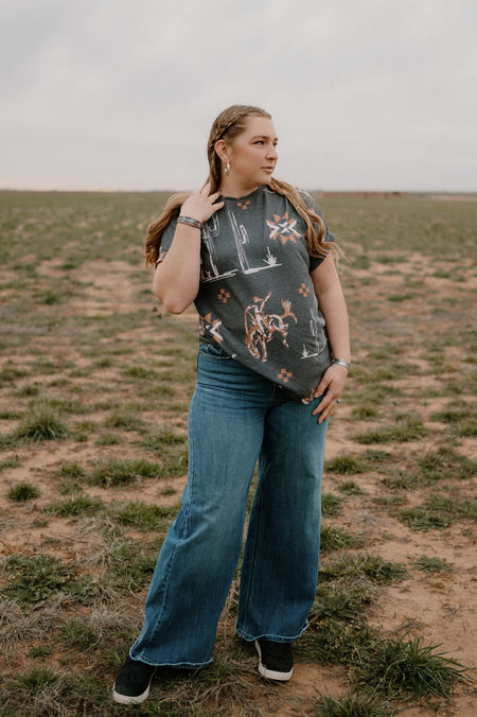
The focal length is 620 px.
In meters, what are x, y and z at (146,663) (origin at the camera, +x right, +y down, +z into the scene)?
(-0.36, 1.20, 2.43)

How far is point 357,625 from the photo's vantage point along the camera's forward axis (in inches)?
116

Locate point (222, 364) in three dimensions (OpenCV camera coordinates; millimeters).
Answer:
(-62, 22, 2328)

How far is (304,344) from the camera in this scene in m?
2.28

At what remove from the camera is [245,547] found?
2.75 meters

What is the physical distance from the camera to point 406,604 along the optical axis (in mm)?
3182

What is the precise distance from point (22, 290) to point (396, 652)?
11.8 meters

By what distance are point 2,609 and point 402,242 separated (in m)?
22.3

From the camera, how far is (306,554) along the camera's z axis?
102 inches

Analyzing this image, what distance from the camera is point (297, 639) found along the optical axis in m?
2.92

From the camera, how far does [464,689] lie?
2570mm

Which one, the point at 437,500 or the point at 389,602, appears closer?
the point at 389,602

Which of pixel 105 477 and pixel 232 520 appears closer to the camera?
pixel 232 520

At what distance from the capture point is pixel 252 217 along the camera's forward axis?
88.4 inches

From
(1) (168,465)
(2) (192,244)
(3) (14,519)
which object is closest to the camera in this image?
(2) (192,244)

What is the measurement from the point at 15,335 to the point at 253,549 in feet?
24.3

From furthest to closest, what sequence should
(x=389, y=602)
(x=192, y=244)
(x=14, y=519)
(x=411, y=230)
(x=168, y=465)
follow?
(x=411, y=230), (x=168, y=465), (x=14, y=519), (x=389, y=602), (x=192, y=244)

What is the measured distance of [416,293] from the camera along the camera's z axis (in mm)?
13117

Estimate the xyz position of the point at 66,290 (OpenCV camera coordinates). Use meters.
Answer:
(-3.66, -1.45, 13.12)

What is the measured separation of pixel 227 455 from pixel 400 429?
147 inches

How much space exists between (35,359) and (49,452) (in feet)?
10.6

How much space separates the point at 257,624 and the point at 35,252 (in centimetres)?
1760

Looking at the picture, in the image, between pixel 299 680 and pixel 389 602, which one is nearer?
pixel 299 680
